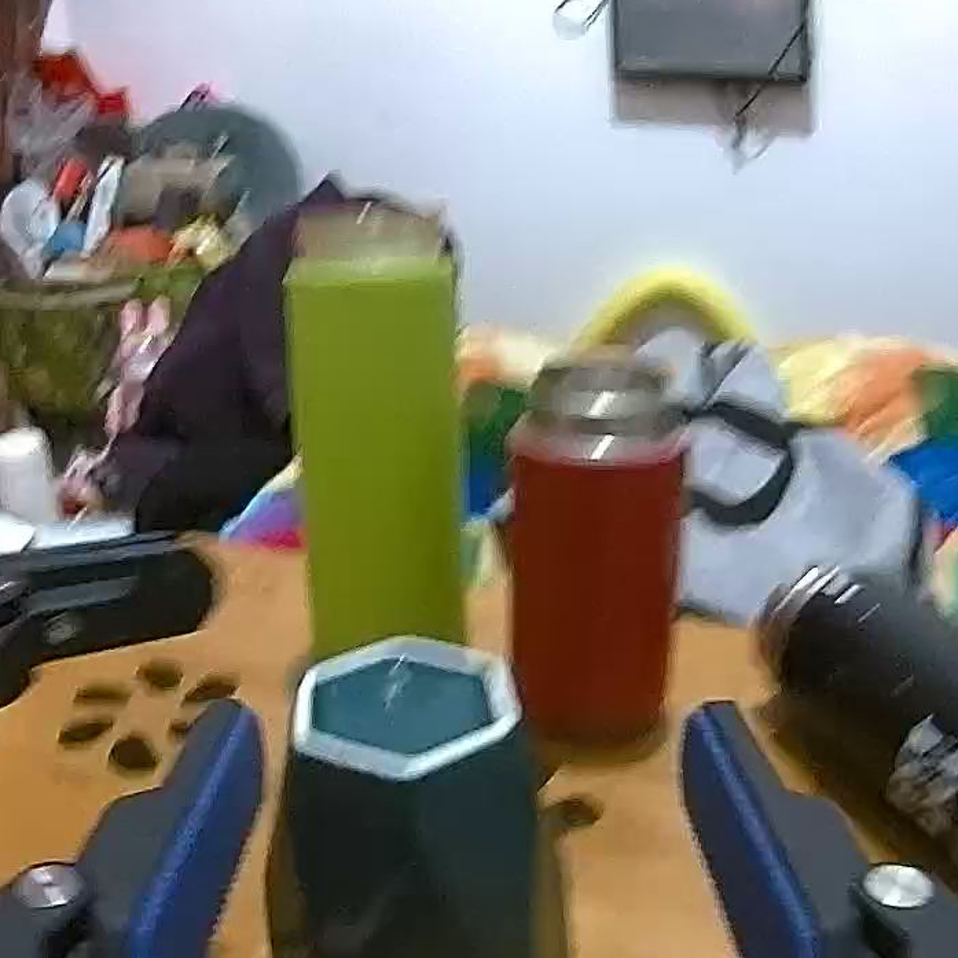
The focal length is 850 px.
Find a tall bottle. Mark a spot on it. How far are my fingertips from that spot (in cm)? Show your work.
Where the fingertips would meet: at (470, 744), depth ≈ 12.9 cm
Tall bottle: at (371, 294), depth ≈ 27.4 cm
Ahead = object depth − fingertip depth = 27.4 − 12.9 = 14.5 cm
Right of the fingertips ≈ -3.1 cm
Down from the fingertips ≈ -10.7 cm
Total distance = √(ahead² + right² + down²) = √(14.5² + (-3.1)² + (-10.7)²) = 18.3 cm
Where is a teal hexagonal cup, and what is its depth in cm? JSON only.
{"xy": [417, 909], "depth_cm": 14.6}
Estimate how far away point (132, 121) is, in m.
2.00
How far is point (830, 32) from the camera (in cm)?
139.3
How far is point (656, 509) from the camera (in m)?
0.27
